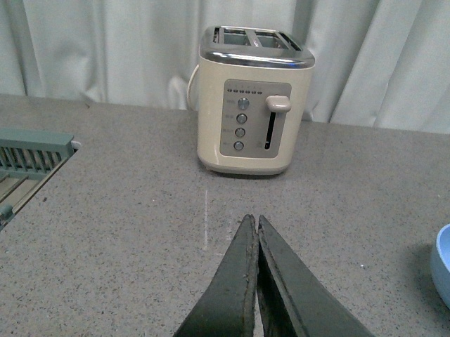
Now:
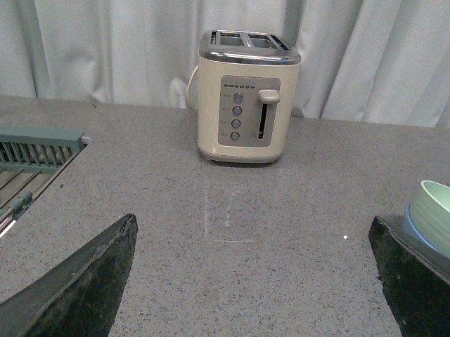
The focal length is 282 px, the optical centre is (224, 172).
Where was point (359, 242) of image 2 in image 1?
[378, 272]
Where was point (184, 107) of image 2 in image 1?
[184, 108]
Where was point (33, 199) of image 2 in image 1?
[13, 213]
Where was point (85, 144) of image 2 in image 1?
[75, 149]
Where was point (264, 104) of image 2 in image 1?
[273, 113]
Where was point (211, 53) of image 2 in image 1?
[213, 53]
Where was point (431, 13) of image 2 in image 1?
out of view
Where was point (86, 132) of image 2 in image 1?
[76, 135]
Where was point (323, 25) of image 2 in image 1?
[337, 22]
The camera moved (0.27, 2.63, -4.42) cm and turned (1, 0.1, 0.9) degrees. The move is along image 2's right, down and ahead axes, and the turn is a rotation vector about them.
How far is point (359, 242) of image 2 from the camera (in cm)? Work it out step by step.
Match in image 1: (378, 272)
Lens distortion: small
With the camera's turn undone = (378, 272) rotated by (-1, -0.1, -0.9) degrees = (380, 275)
Shift in y = 275 - 242 = 33 px
Pixels from centre = 275 - 172 = 103 px
Depth = (focal length * move down - pixels from centre * move ahead) / shift = (282 * 2.63 - 103 * (-4.42)) / 33 = (741.66 - (-455.26)) / 33 = 1196.92 / 33 = 36.3 cm
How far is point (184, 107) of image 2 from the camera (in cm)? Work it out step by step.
Match in image 1: (184, 108)
Lens distortion: small
With the camera's turn undone = (184, 108) rotated by (-1, -0.1, -0.9) degrees = (183, 114)
Shift in y = 114 - 107 = 7 px, too small to triangulate
Estimated depth ~ 71.5 cm
